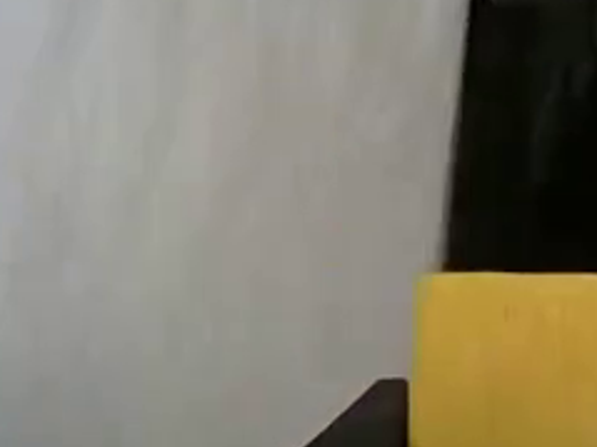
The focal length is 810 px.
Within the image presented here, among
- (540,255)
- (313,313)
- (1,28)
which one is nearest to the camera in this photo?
(1,28)

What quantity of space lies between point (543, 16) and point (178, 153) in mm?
124

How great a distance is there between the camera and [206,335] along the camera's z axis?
221 mm

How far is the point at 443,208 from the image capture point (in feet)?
0.843

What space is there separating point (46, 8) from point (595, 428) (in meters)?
0.181

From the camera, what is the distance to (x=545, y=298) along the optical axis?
0.273 ft

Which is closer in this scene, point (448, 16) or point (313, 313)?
point (313, 313)

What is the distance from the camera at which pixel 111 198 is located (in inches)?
8.52

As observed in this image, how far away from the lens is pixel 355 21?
253mm

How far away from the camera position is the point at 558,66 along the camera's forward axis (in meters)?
0.259

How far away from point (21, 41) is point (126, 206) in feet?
0.152

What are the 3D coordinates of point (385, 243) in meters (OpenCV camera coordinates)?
(0.027, 0.006, 0.247)

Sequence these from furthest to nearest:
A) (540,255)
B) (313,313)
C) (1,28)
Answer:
(540,255)
(313,313)
(1,28)

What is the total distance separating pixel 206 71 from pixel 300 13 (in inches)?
1.41

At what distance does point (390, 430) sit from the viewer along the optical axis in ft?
0.281

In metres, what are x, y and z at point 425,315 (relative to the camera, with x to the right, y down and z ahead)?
(0.014, 0.010, 0.085)

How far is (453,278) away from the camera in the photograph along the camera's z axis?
0.086 m

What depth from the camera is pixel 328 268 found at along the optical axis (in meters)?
0.238

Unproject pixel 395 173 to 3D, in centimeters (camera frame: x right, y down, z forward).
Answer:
(3.1, -1.5, 25.2)

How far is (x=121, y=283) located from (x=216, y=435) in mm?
47

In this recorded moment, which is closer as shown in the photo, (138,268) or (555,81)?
(138,268)

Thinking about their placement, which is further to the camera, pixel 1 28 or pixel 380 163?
pixel 380 163
